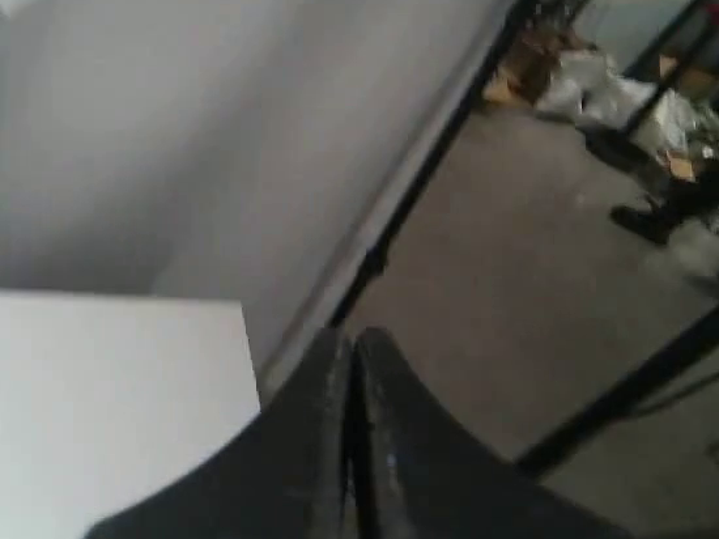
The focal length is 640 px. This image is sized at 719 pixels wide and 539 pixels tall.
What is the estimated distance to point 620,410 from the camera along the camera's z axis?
1.160 meters

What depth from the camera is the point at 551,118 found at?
378.1 cm

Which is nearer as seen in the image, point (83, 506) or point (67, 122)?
point (83, 506)

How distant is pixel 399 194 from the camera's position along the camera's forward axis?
36.62 inches

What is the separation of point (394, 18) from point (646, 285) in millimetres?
2523

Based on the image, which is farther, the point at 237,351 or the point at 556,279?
the point at 556,279

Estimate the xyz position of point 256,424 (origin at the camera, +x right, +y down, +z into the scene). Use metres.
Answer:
(-0.013, 0.019, 0.082)

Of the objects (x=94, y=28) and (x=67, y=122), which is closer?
(x=94, y=28)

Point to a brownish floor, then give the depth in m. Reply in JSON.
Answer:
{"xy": [515, 241], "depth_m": 2.676}

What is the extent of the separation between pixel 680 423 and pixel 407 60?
195.5 centimetres

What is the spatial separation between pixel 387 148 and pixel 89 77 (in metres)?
0.374

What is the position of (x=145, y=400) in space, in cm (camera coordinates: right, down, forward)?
(-18.5, 11.3, 56.3)

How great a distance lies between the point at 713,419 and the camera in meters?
2.339

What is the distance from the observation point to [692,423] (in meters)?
2.265

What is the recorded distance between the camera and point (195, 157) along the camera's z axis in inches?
30.15

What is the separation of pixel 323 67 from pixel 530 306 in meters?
1.823

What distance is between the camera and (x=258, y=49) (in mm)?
685

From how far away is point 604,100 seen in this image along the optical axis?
361.7cm
